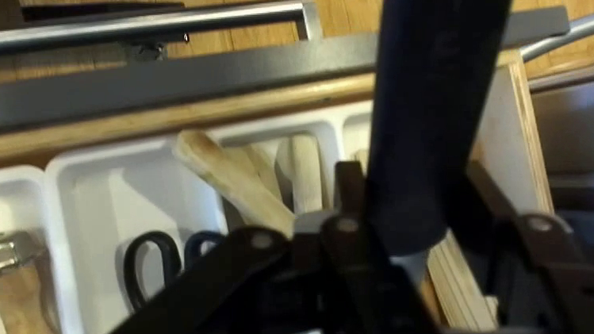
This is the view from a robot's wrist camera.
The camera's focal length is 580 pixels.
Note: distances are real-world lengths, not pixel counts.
The spot at 414,324 lies at a distance from the spot at 575,324 of about 2.5 centimetres.
The spot at 538,174 lies at a distance from the spot at 400,128 of about 31.1 centimetres.
The spot at 90,39 lies at a distance from the spot at 192,182 of about 11.6 centimetres.
The z-distance from the camera to the spot at 538,174 is 40.7 centimetres.
Of the spot at 575,324 and the spot at 400,128, the camera is farther from the spot at 400,128.
